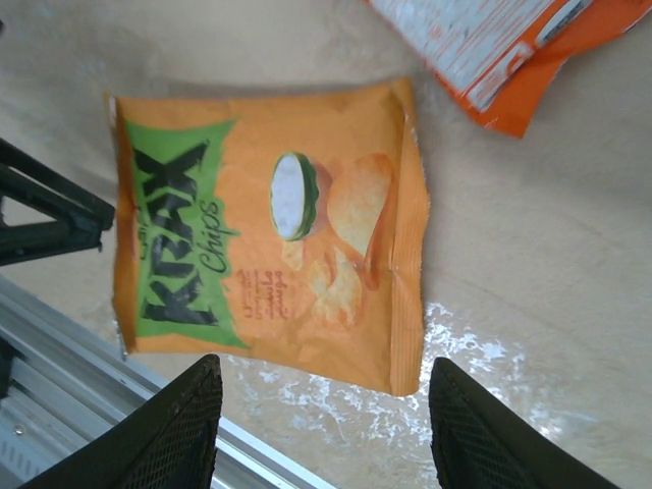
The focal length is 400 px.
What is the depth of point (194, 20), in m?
0.236
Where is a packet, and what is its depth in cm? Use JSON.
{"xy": [272, 214], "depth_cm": 19.8}
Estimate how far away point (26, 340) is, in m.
0.336
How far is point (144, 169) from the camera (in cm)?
21.8
